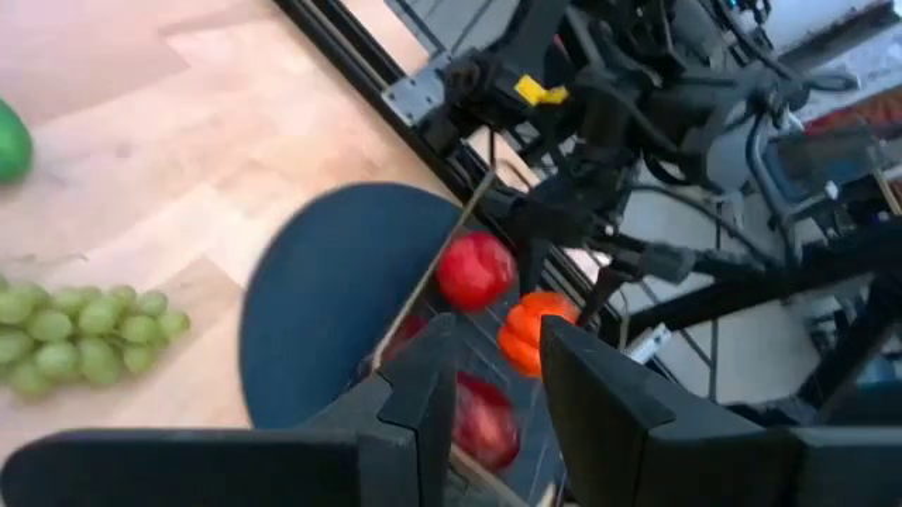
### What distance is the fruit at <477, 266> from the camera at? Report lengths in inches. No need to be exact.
around 18 inches

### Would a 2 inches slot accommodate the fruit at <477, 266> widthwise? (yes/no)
no

